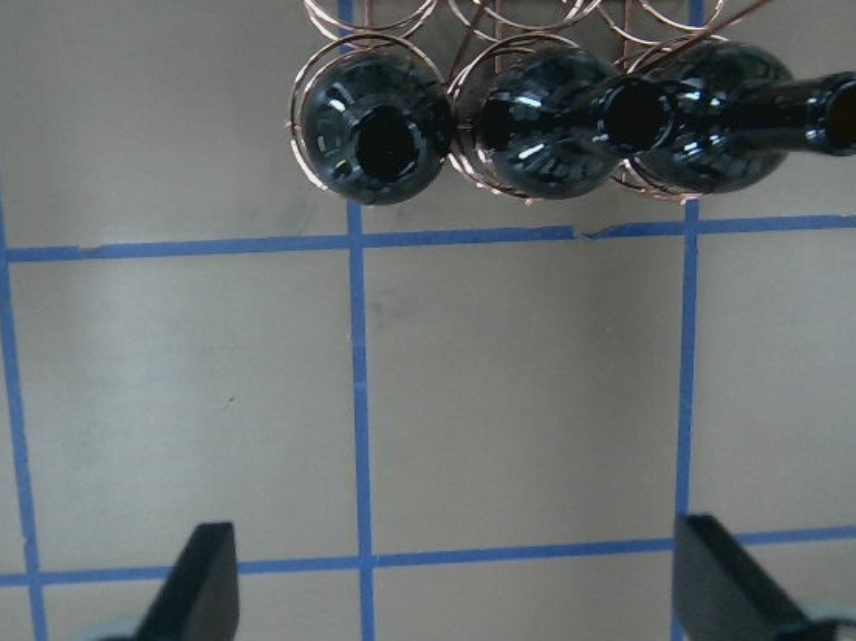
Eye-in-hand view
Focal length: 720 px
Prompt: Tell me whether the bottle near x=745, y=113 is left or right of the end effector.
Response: right

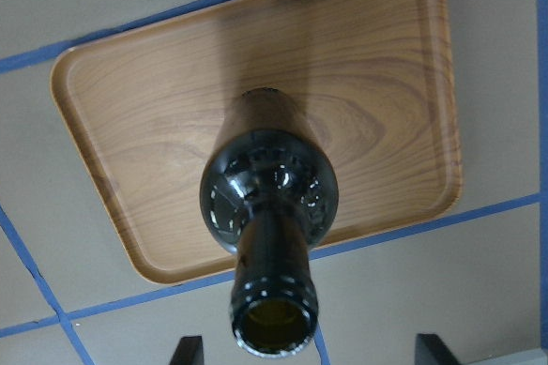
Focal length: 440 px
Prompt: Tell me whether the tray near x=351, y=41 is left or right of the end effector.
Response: right

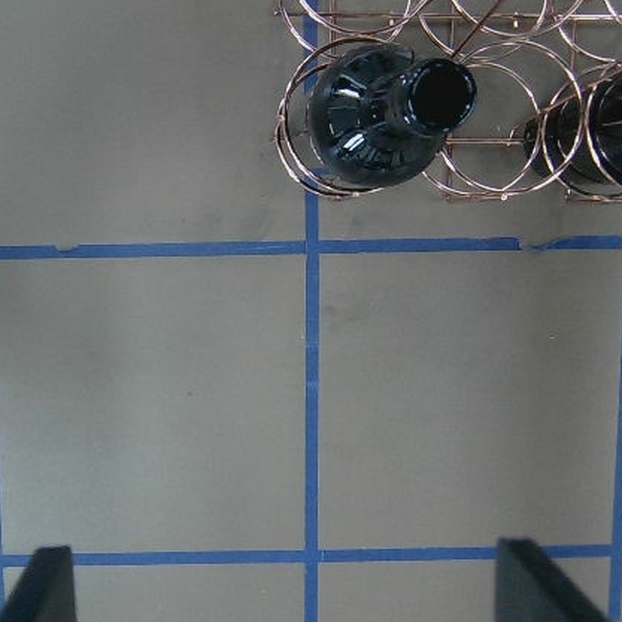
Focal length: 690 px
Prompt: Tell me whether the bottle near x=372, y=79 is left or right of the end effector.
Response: right

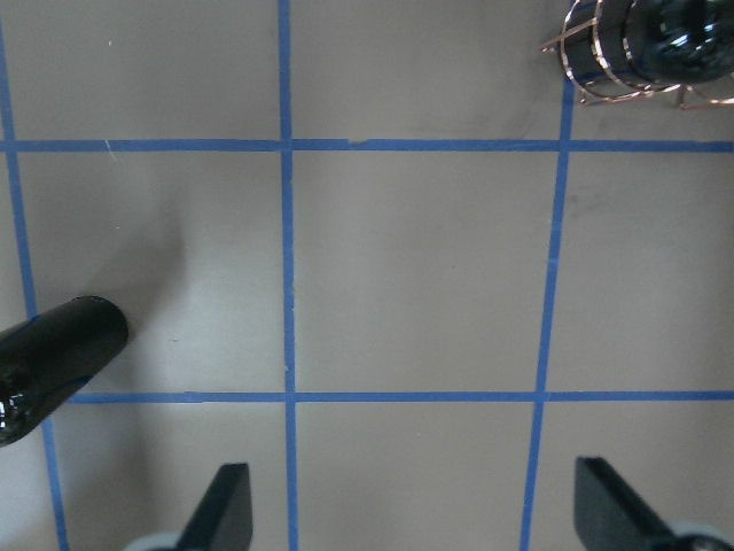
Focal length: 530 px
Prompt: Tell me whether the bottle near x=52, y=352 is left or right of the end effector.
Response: left

